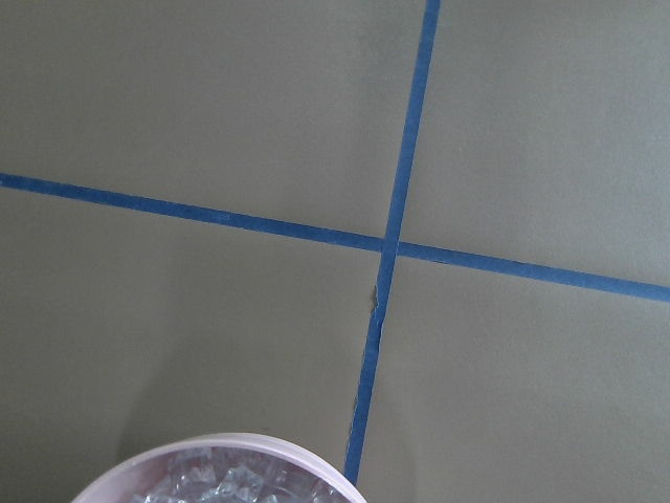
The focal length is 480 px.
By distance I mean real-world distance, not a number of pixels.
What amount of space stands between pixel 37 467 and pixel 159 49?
1.029ft

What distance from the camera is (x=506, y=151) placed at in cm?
34.2

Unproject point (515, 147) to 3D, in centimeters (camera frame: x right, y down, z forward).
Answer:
(12.7, -7.3, 34.2)

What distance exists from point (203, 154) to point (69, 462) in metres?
0.238

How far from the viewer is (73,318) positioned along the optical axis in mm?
347

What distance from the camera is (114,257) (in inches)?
13.74

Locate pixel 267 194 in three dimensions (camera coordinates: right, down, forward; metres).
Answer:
(-0.049, -0.040, 0.347)

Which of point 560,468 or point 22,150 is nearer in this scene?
point 560,468

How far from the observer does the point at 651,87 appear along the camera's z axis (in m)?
0.341

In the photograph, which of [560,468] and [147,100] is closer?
[560,468]

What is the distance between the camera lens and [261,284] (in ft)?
1.128

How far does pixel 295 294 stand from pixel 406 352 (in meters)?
0.087

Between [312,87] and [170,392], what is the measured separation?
0.240 m

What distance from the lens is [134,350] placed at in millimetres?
344

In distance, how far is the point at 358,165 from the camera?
346mm

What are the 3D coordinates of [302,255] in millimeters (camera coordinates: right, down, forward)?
(-24, 4, 344)

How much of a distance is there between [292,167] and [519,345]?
0.663 ft

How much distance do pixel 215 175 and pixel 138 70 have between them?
98 millimetres

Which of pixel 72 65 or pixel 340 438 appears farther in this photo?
pixel 72 65

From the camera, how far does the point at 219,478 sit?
11.23 inches

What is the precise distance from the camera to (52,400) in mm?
344
